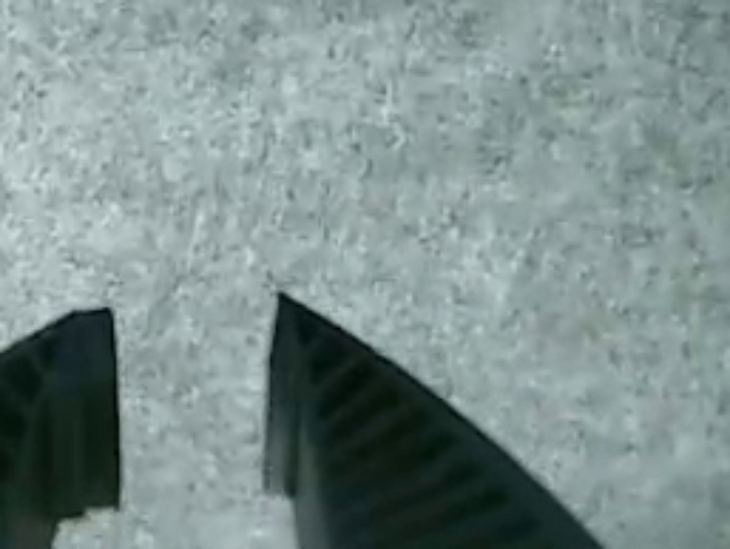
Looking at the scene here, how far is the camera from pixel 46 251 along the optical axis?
0.203 m

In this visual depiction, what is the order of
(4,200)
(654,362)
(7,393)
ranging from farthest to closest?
(654,362) → (4,200) → (7,393)

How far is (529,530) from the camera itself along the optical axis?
0.094 m

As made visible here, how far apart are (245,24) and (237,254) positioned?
0.038 metres

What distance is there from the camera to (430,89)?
199 millimetres

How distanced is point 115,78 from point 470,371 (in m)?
0.077

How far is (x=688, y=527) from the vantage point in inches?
9.42

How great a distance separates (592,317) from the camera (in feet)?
0.719

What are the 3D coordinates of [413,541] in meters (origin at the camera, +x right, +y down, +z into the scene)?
(0.003, 0.018, 0.093)

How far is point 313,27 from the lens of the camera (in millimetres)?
192

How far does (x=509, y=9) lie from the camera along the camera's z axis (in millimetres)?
195

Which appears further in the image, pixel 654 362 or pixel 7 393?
pixel 654 362

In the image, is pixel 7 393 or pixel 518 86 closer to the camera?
pixel 7 393

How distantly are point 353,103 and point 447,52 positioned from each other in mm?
16

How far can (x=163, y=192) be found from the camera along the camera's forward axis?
0.201 metres

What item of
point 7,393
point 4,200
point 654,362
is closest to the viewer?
point 7,393

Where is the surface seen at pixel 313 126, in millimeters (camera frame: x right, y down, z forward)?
(-8, -23, 199)

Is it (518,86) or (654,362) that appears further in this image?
(654,362)

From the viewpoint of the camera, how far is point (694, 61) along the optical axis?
0.203 m

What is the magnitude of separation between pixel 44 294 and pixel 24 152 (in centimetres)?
2.5

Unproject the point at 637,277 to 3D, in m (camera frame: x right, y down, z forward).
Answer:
(0.044, 0.000, 0.217)
